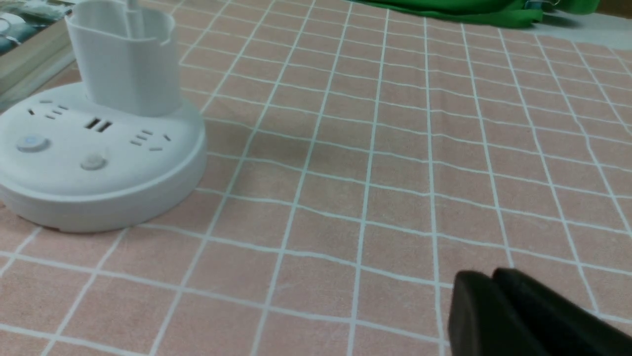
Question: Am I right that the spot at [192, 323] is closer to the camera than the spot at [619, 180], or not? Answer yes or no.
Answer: Yes.

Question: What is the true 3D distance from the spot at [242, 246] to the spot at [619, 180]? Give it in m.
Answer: About 0.316m.

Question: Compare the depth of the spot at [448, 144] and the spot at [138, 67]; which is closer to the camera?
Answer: The spot at [138, 67].

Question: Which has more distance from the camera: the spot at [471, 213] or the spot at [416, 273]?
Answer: The spot at [471, 213].

